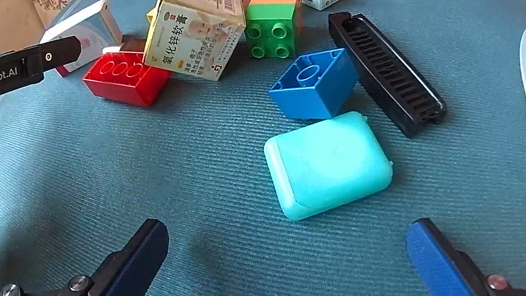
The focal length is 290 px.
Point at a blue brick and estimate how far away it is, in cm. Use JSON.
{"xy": [317, 84], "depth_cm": 11.9}
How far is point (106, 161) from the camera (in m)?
0.149
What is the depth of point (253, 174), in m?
0.135
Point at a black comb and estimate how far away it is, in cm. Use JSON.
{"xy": [389, 77], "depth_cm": 14.5}
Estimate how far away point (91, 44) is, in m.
0.204
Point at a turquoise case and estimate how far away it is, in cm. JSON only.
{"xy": [330, 164], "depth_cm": 11.7}
